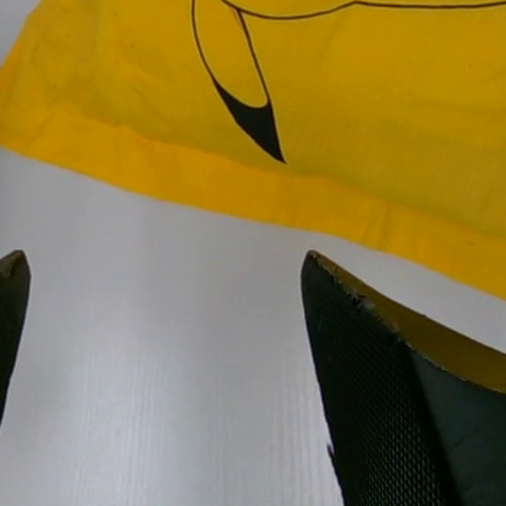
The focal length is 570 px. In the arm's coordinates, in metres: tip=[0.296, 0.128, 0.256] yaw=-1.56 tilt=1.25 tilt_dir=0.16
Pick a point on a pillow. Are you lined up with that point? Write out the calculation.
Pillow: pixel (365, 39)
Where the gripper would land, going straight down: (325, 334)
Error right in the image ≈ 0.051 m
Error up in the image ≈ 0.149 m
Image right, in the arm's axes = (cos(yaw), sin(yaw)) = (cos(-1.56), sin(-1.56)) = (0.011, -1.000)
Image up, in the arm's axes = (-sin(yaw), cos(yaw)) = (1.000, 0.011)
Move = error right × image right + error up × image up = 0.051 × (0.011, -1.000) + 0.149 × (1.000, 0.011) = (0.150, -0.049) m
New position = tip + move = (0.296, 0.128) + (0.150, -0.049) = (0.446, 0.079) m
Length of the move = √(0.150² + (-0.049)²) = 0.158 m
Lined up (within 0.02 m)? 0.158 ≥ 0.02, so no
